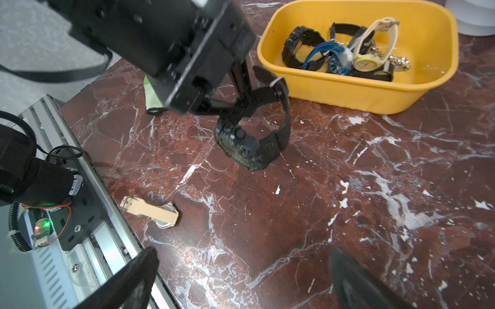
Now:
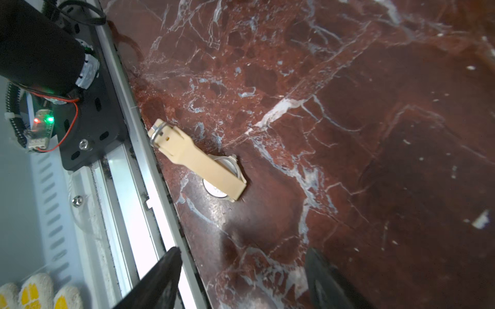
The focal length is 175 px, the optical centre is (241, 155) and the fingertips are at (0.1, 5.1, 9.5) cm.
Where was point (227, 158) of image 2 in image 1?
[167, 204]
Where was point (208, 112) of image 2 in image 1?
[154, 184]
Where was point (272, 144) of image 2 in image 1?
[190, 189]
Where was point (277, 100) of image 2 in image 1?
[188, 167]
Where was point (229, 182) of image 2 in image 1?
[169, 216]
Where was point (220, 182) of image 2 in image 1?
[163, 217]
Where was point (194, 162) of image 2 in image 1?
[147, 211]
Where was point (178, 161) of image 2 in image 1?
[138, 213]
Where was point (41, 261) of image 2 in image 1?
out of view
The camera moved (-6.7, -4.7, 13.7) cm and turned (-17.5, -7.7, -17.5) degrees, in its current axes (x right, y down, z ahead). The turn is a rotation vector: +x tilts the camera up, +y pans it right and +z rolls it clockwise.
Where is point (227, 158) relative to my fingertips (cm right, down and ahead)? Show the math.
Same point in image 1: (167, 204)
Lens distortion: small
With the camera's turn undone = (167, 204) rotated by (17.5, 7.7, 17.5) degrees = (192, 130)
Disparity in x = 192 - 227 = -35 px
Pixels from centre = 192 - 241 = -49 px
Depth = (focal length × move right - pixels from centre × move ahead) / disparity = (175 × (-6.7) - (-49) × 13.7) / (-35) = (-1172.5 - (-671.3)) / (-35) = -501.2 / (-35) = 14.3 cm
Right of the camera = (x - centre x) × depth / focal length = (227 - 241) × 14.3 / 175 = -1.1 cm
Down from the camera = (y - centre y) × depth / focal length = (158 - 155) × 14.3 / 175 = 0.2 cm
From the fingertips = (right, down, depth) - fingertips = (-1.1, 0.2, 14.3) - (0.1, 5.1, 9.5) = (-1.2, -4.9, 4.8) cm
Would the fingertips close on that exact spot? no
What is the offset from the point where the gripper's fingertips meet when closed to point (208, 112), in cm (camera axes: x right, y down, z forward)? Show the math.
Same point in image 1: (154, 184)
Lens distortion: small
With the camera's turn undone = (154, 184) rotated by (17.5, 7.7, 17.5) degrees = (184, 108)
Disparity in x = 184 - 208 = -24 px
Pixels from centre = 184 - 241 = -57 px
Depth = (focal length × move right - pixels from centre × move ahead) / disparity = (175 × (-6.7) - (-57) × 13.7) / (-24) = (-1172.5 - (-780.9)) / (-24) = -391.6 / (-24) = 16.3 cm
Right of the camera ≈ -3.1 cm
Down from the camera ≈ -3.7 cm
From the fingertips = (right, down, depth) - fingertips = (-3.1, -3.7, 16.3) - (0.1, 5.1, 9.5) = (-3.2, -8.8, 6.8) cm
Would the fingertips close on that exact spot? no
